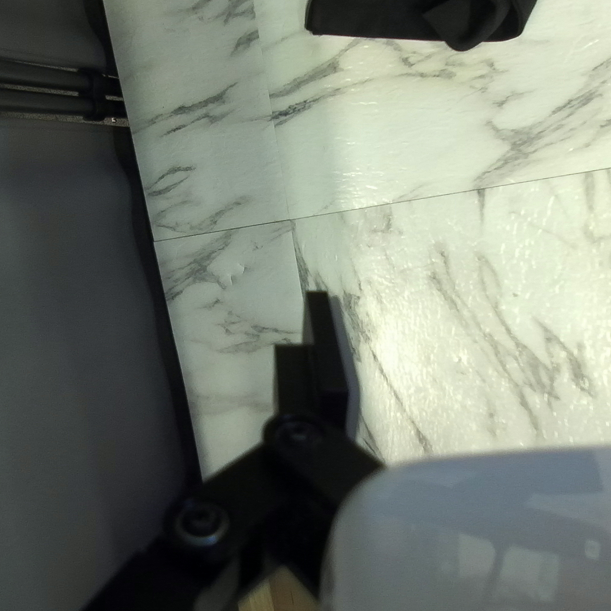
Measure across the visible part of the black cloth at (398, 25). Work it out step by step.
Actual size ≈ 18.1 cm
Edges: (306, 25), (524, 25)
Size in the image = 524 - 306 = 218 px
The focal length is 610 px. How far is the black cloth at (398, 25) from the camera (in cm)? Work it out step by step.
Distance from the camera = focal length · actual size / size in the image = 610 · 18.1 / 218 = 50.6 cm
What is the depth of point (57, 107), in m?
0.571
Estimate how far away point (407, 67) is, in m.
0.534
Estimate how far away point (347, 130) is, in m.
0.564
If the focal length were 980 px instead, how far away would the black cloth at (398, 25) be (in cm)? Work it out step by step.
Distance from the camera = focal length · actual size / size in the image = 980 · 18.1 / 218 = 81.4 cm
